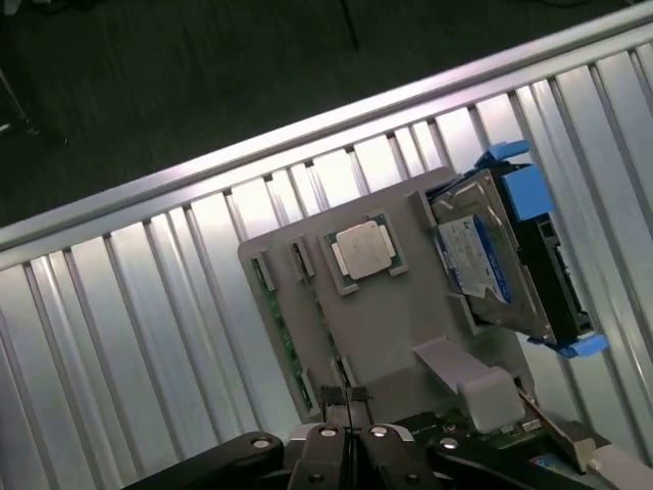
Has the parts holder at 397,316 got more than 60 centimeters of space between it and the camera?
no
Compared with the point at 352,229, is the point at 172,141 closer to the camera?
no
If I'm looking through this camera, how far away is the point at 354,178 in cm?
approx. 37 centimeters
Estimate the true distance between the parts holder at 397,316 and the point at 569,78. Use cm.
approx. 28 centimeters
